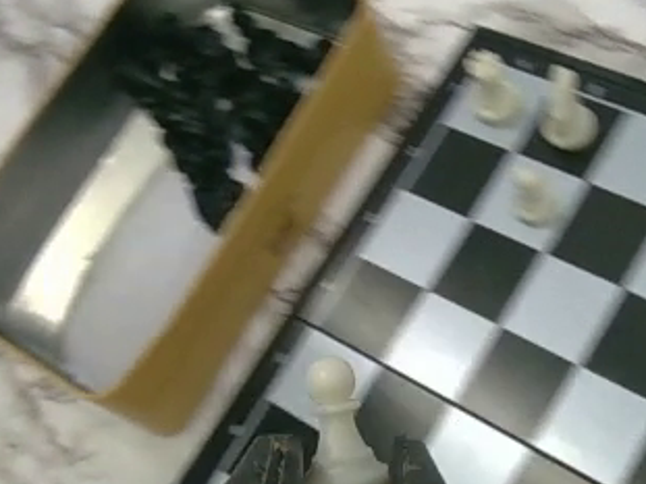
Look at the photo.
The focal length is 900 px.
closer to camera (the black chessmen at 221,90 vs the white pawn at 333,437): white pawn
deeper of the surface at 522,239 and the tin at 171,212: tin at 171,212
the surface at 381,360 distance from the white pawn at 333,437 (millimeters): 187
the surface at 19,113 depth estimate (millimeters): 476
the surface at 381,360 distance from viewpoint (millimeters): 328
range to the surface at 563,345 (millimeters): 306
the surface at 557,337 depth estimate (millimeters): 308
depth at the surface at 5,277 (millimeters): 413
